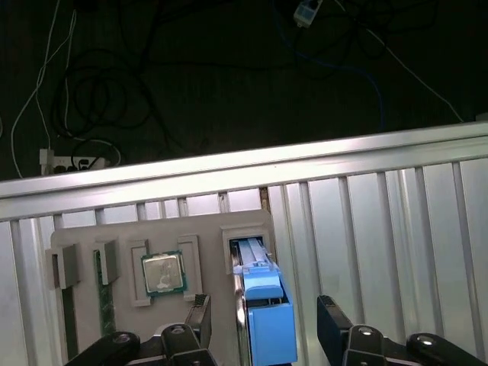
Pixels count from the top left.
1. What distance is there between the ribbed table at [382, 229] and the disk at [268, 328] in cm? A rough figure will do.
21 cm
2. Distance between the grey holder tray at [85, 235] and the processor chip at [162, 273] please
Report lengths in cm. A rough figure will do.
8 cm
3. Please tell me the depth of the processor chip at [162, 273] as seen from the camera. Report lengths in cm. A rough figure will do.
27 cm
4. Find the true width of the processor chip at [162, 273]. Report lengths in cm. A rough figure will do.
4 cm
5. Estimate depth: the ribbed table at [382, 229]. Report lengths in cm. A rough figure will do.
30 cm
6. Checking: how far is the grey holder tray at [85, 235] from my camera right now in cm? A rough figure will do.
28 cm
